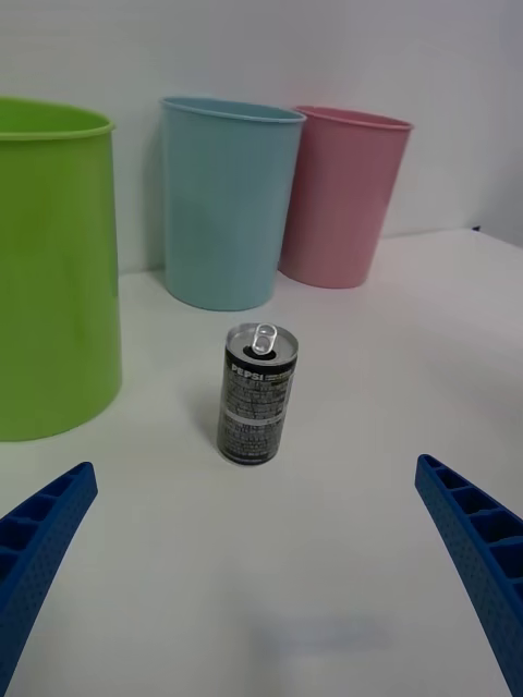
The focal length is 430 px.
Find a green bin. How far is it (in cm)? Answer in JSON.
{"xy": [49, 267], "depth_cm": 26.8}
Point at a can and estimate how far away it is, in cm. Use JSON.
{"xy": [258, 394], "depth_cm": 29.9}
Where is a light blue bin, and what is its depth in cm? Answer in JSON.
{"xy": [228, 202], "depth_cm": 46.3}
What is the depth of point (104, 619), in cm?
23.6
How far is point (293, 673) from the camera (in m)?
0.23
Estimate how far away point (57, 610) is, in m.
0.24
